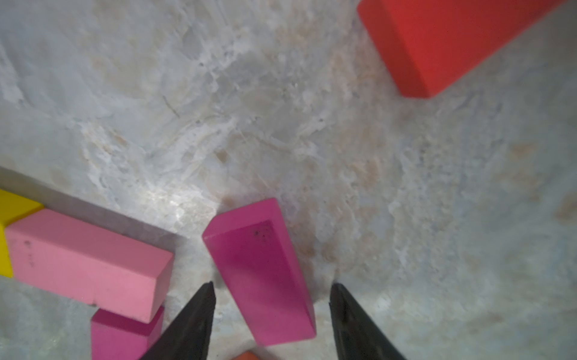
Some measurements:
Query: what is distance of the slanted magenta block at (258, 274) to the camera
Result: The estimated depth of the slanted magenta block at (258, 274) from the camera is 0.080 m.
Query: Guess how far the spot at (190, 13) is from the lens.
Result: The distance from the camera to the spot at (190, 13) is 0.065 m.
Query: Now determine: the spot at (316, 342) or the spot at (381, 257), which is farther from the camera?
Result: Depth comparison of the spot at (316, 342) and the spot at (381, 257): the farther is the spot at (316, 342).
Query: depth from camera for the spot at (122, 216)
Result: The range from the camera to the spot at (122, 216) is 0.092 m.
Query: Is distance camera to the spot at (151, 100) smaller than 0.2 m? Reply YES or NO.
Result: YES.
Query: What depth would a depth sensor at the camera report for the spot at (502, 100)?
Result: The distance between the camera and the spot at (502, 100) comes out to 0.068 m.
